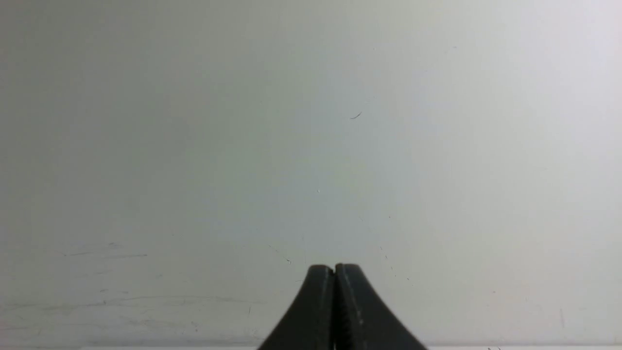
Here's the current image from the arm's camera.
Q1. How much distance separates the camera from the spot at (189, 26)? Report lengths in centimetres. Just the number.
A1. 69.3

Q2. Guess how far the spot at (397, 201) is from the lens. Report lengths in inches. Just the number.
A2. 29.1

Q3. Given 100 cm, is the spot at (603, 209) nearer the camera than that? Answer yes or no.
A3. yes

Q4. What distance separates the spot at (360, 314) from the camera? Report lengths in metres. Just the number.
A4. 0.087

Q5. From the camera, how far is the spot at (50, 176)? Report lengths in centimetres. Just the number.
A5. 75.8

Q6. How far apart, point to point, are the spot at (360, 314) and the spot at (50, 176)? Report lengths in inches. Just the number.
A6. 32.3

